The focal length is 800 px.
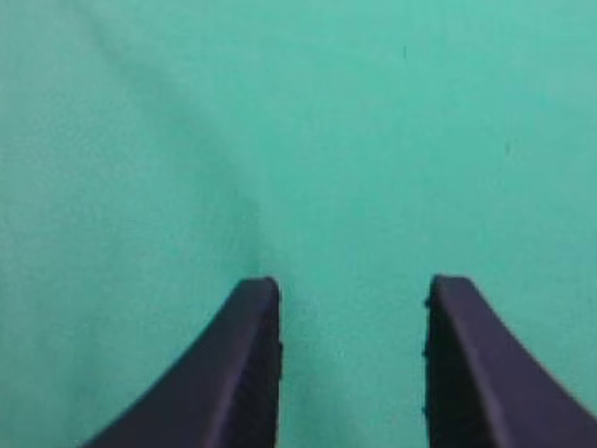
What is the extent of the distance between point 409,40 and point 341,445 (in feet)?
0.720

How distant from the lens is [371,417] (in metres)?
0.251

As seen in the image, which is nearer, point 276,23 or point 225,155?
point 225,155

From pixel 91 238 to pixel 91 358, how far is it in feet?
0.167

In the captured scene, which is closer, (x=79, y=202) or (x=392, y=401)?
(x=392, y=401)

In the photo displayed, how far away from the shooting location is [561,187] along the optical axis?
32.5 cm

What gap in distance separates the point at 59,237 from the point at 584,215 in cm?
19.9

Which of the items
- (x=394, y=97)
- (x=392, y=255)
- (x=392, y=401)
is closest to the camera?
(x=392, y=401)

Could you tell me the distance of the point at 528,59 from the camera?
1.269 ft

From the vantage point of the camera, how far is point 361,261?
0.971ft

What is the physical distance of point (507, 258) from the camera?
300mm

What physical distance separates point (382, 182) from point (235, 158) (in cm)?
6.1

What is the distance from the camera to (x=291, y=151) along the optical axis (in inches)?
13.26

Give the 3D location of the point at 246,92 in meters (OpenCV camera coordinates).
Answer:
(-0.024, -0.059, 0.363)

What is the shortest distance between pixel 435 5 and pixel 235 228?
0.621ft

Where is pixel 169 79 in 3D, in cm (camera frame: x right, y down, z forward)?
(-5.9, -6.6, 36.7)

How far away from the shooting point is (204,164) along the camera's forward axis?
330mm

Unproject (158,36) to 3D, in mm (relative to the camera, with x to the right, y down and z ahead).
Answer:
(-68, -91, 390)

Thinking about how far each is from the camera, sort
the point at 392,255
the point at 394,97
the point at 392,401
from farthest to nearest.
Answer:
1. the point at 394,97
2. the point at 392,255
3. the point at 392,401

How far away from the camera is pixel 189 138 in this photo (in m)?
0.340

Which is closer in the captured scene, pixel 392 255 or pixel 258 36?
pixel 392 255

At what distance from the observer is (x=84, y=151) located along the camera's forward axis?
0.332m

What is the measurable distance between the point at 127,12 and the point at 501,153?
0.199 m
